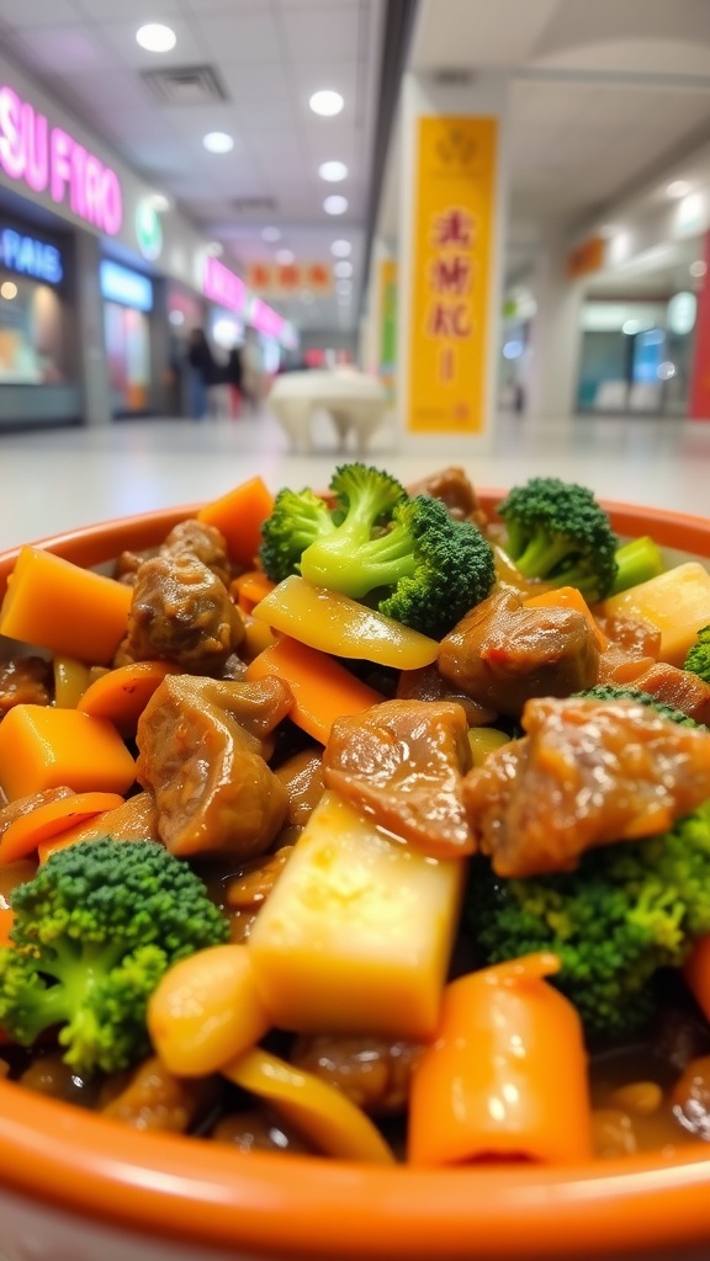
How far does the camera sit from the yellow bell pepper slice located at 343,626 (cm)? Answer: 25.3 cm.
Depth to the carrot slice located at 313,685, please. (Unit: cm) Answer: 24.9 cm.
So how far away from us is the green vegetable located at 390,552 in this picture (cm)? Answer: 26.8 cm.
